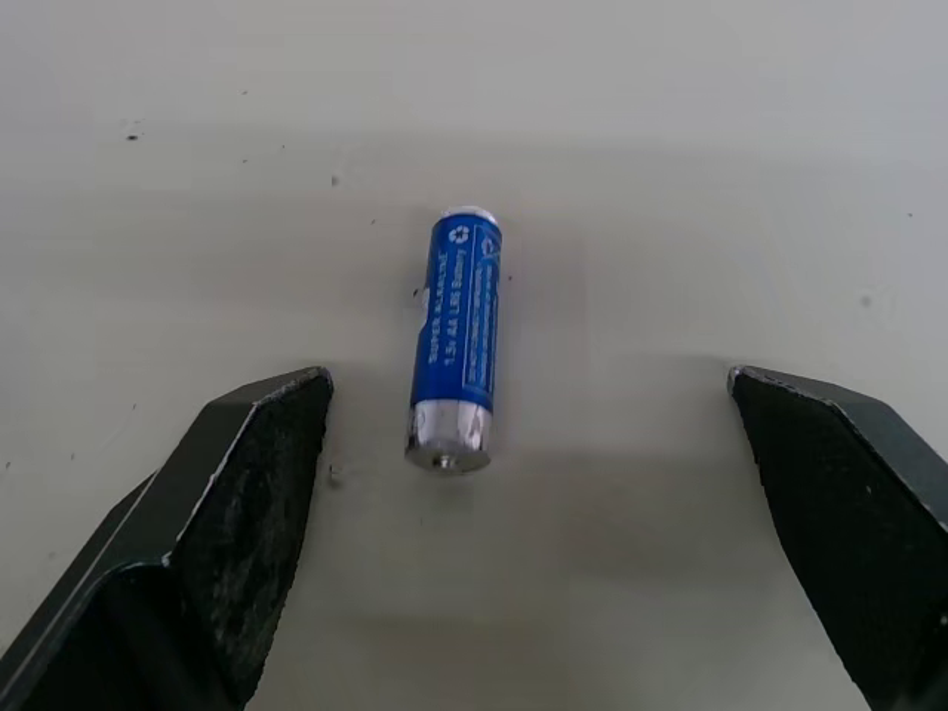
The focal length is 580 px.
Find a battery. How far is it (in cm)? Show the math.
Location: (455, 360)
Edges: (417, 338), (496, 343)
Apparent size = sqrt((496 - 417)^2 + (343 - 338)^2) = 79 px
Physical size ≈ 1.3 cm
Distance from the camera = focal length * physical size / apparent size = 580 * 1.3 / 79 = 9.5 cm
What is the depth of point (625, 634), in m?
0.084
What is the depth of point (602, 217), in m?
0.116
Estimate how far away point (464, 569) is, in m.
0.090
